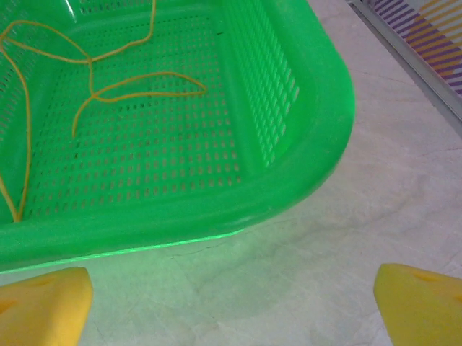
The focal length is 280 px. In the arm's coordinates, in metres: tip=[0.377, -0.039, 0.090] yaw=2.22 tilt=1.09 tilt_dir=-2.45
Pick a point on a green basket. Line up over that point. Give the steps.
Green basket: at (317, 94)
Spot straight below the gripper: (242, 321)
Offset right in the image ≈ 0.036 m
Offset up in the image ≈ 0.066 m
Image right, in the arm's axes = (cos(yaw), sin(yaw)) = (cos(2.22), sin(2.22)) = (-0.605, 0.797)
Image up, in the arm's axes = (-sin(yaw), cos(yaw)) = (-0.797, -0.605)
Move = offset right × image right + offset up × image up = 0.036 × (-0.605, 0.797) + 0.066 × (-0.797, -0.605) = (-0.074, -0.011) m
New position = tip + move = (0.377, -0.039) + (-0.074, -0.011) = (0.303, -0.050) m
Distance to move = √((-0.074)² + (-0.011)²) = 0.075 m
Lined up before the move (within 0.02 m)? 0.075 ≥ 0.02, so no
